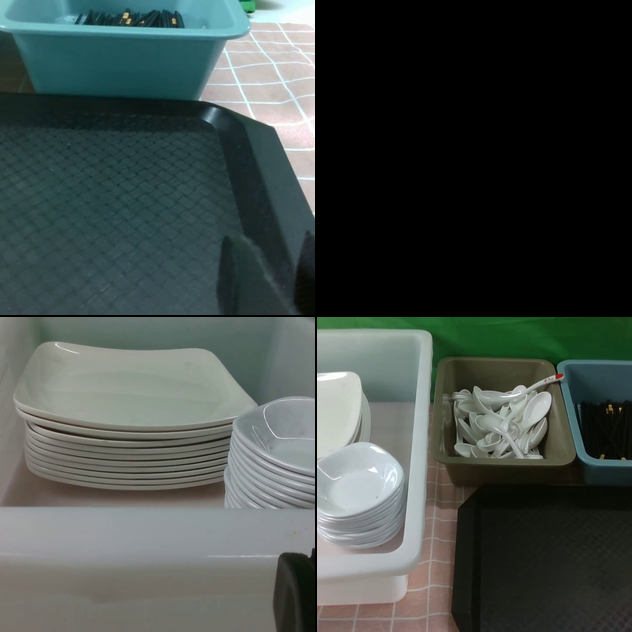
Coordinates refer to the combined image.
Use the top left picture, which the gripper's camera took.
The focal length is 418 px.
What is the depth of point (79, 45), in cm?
37.5
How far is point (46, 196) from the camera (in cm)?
32.6
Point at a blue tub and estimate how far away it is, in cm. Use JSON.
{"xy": [116, 64], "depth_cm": 39.4}
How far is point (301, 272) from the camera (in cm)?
10.7
